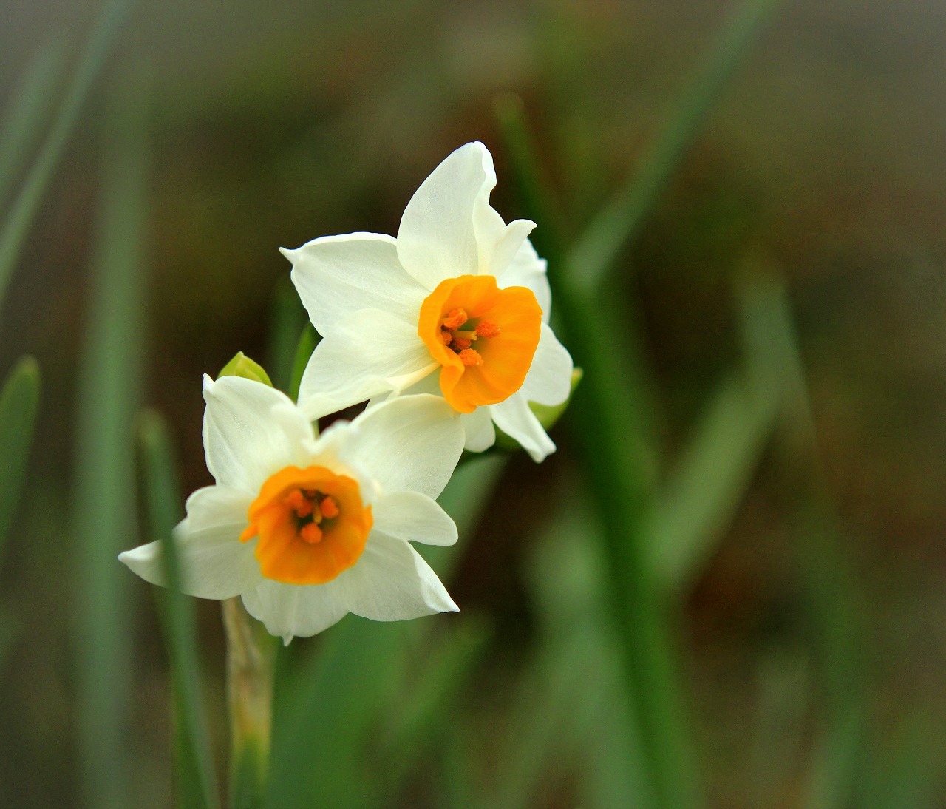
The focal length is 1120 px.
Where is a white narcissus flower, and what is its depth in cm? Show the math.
Position in the image: (314, 510)
Edges: (121, 555), (439, 493)
Apparent size = √((439 - 121)² + (555 - 493)²) = 324 px
True size ≈ 3.4 cm
Depth = focal length · true size / apparent size = 1120 · 3.4 / 324 = 11.8 cm
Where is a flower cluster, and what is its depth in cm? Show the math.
Position in the image: (411, 430)
Edges: (248, 608), (494, 173)
Apparent size = √((494 - 248)² + (608 - 173)²) = 500 px
True size ≈ 5.3 cm
Depth = focal length · true size / apparent size = 1120 · 5.3 / 500 = 11.9 cm
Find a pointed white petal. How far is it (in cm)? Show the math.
Position in the image: (448, 217)
Edges: (422, 283), (479, 143)
Apparent size = √((479 - 422)² + (283 - 143)²) = 151 px
True size ≈ 1.6 cm
Depth = focal length · true size / apparent size = 1120 · 1.6 / 151 = 11.9 cm
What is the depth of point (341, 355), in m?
0.118
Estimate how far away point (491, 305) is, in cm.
12.7
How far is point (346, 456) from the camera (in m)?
0.115
